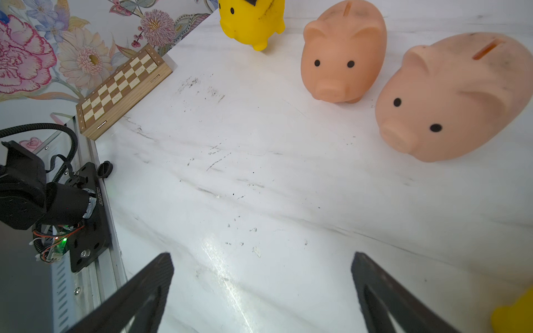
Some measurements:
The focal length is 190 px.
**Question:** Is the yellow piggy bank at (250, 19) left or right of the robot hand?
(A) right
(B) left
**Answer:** B

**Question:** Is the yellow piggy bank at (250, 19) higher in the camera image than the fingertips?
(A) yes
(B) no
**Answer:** A

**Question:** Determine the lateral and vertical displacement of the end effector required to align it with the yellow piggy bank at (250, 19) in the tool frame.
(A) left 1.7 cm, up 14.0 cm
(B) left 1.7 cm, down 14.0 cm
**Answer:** A

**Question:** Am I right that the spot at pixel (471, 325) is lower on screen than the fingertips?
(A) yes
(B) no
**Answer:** A

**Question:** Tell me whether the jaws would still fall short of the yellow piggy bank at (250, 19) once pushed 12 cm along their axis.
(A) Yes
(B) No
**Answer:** A

